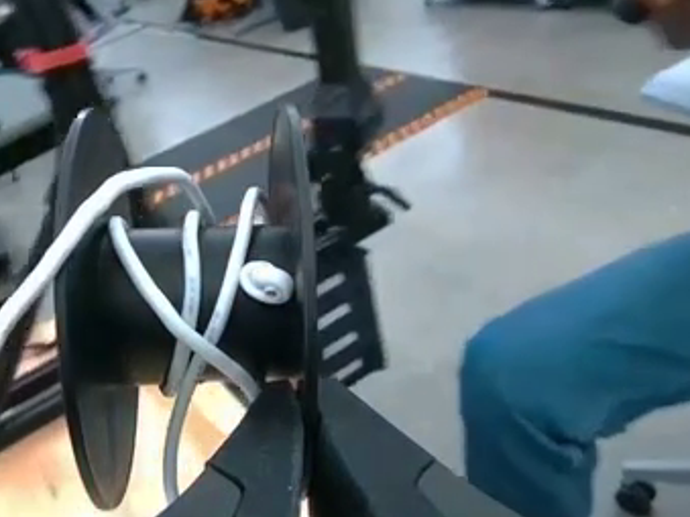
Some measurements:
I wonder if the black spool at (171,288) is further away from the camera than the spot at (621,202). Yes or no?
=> No
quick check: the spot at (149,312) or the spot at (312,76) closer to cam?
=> The spot at (149,312)
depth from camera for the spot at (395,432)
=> 8.1 cm
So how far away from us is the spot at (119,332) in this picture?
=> 11.9 cm
